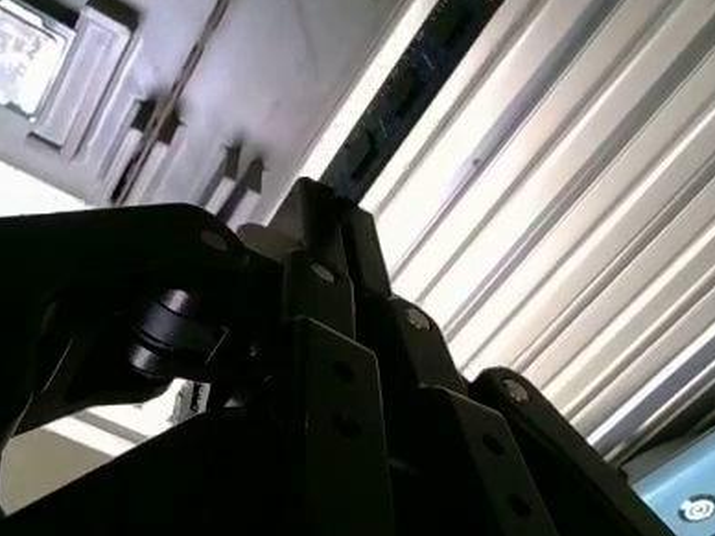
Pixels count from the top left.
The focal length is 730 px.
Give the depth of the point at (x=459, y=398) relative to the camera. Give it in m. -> 0.100 metres
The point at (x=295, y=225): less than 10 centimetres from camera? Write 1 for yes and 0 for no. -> 0
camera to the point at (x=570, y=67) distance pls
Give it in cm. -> 26.9 centimetres
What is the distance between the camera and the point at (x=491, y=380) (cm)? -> 11.9 centimetres
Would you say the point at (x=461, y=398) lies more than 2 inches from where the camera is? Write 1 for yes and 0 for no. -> 1
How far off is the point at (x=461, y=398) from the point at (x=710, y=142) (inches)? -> 9.2 inches
